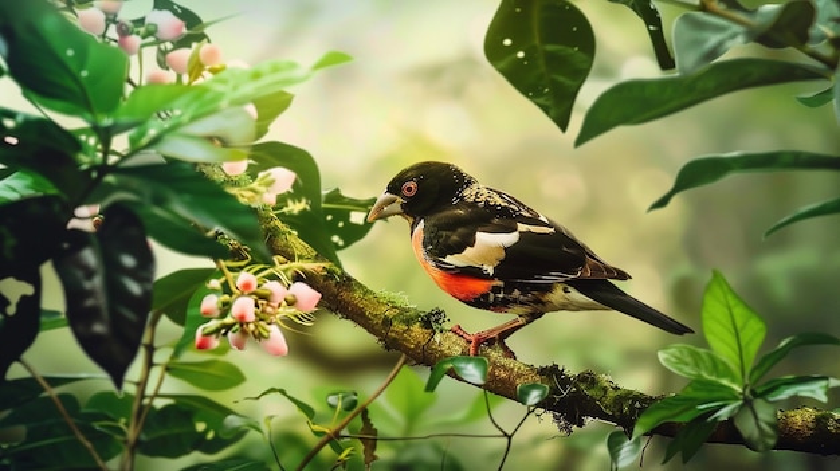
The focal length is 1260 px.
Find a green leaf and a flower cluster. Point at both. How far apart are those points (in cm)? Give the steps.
Green leaf: at (685, 91), depth ≈ 61.8 cm
Flower cluster: at (254, 311), depth ≈ 66.0 cm
Offset in the image plane ≈ 24.3 cm
Depth offset = 66.0 − 61.8 = 4.2 cm
Straight-line distance = √(offset in the image plane² + depth offset²) = √(24.3² + 4.2²) = 24.7 cm
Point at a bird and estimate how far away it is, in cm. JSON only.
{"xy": [501, 252], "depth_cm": 70.3}
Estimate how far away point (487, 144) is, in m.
0.801
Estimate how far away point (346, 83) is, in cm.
79.1
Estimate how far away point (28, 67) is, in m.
0.600
